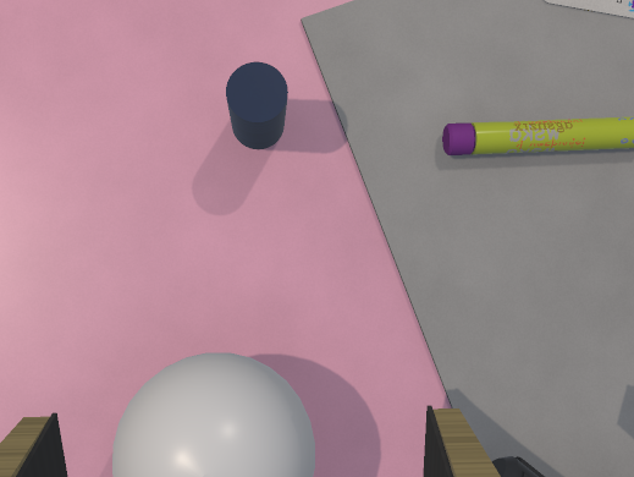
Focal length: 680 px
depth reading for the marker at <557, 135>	0.266 m
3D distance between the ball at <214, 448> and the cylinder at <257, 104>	0.111 m
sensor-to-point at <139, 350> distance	0.261 m
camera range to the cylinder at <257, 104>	0.230 m
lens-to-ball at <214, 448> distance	0.196 m
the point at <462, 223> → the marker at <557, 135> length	0.050 m
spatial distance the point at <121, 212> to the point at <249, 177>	0.052 m
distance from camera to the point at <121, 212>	0.265 m
